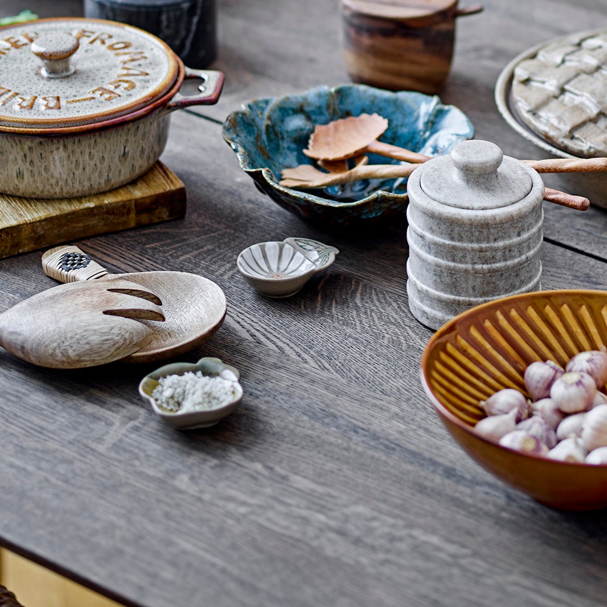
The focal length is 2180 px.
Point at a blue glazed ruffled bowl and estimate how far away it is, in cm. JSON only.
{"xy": [305, 111], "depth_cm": 161.1}
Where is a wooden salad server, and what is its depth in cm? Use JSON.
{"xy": [174, 294], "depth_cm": 145.4}
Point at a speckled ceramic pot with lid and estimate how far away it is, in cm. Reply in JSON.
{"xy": [472, 230], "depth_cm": 140.6}
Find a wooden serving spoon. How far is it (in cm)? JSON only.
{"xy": [414, 160], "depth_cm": 152.6}
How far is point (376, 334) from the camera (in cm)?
145.3
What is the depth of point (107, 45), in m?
1.589
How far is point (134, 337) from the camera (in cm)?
139.3
